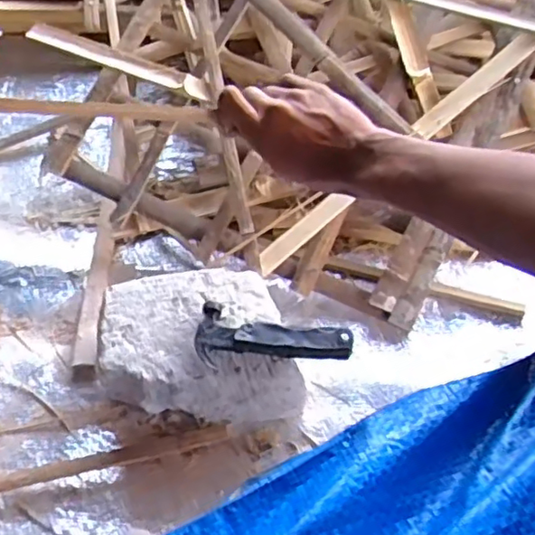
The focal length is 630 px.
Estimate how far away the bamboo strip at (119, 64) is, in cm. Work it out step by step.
Opposite edges: (31, 27), (209, 93)
Physical span ≈ 24.9 cm
Apparent span = √((209 − 31)² + (93 − 27)²) = 190 px
Distance = focal length × physical span / apparent span = 630 × 24.9 / 190 = 82.6 cm
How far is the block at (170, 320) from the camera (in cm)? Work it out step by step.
Opposite edges: (98, 379), (304, 380)
Physical span ≈ 22.8 cm
Apparent span = √((304 − 98)² + (380 − 379)²) = 206 px
Distance = focal length × physical span / apparent span = 630 × 22.8 / 206 = 69.7 cm
